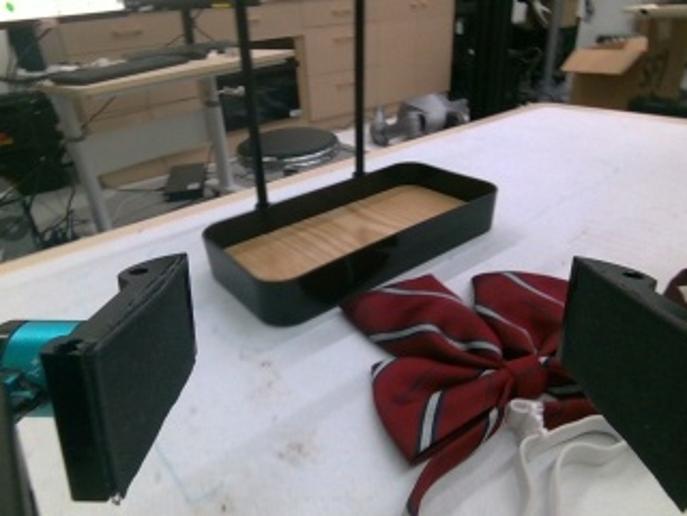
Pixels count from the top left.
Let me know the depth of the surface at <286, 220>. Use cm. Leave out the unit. 34.8
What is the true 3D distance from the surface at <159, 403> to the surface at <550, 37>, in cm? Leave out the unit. 384.1
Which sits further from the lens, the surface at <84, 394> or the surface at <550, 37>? surface at <550, 37>
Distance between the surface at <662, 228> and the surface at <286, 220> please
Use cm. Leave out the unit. 27.0
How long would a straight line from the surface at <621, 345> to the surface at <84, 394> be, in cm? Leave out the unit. 8.4
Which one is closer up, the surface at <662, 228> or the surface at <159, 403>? surface at <159, 403>
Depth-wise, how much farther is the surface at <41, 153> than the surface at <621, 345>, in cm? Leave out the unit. 224.5
